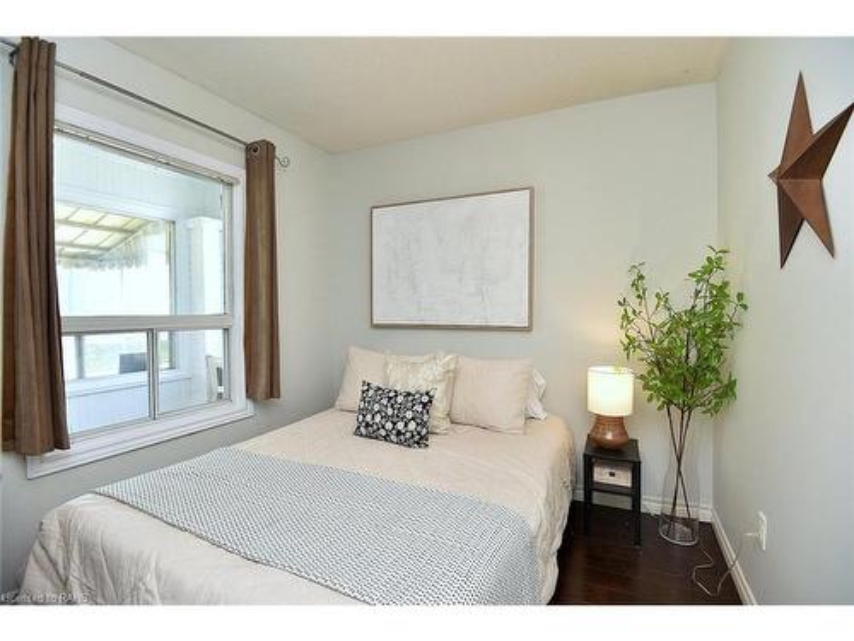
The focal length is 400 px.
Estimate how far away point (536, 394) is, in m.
2.562
